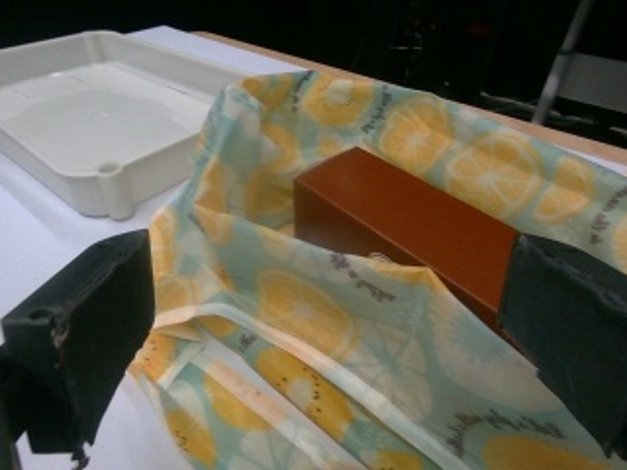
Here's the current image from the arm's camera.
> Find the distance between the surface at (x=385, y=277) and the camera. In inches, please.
It's 5.6 inches away.
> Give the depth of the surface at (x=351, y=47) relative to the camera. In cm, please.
Depth: 155.3 centimeters.
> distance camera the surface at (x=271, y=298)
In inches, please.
About 7.6 inches from the camera.
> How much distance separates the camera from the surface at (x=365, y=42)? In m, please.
I'd say 1.575 meters.
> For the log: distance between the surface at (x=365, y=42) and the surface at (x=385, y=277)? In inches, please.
63.5 inches
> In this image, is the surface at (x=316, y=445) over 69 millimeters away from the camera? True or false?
True.
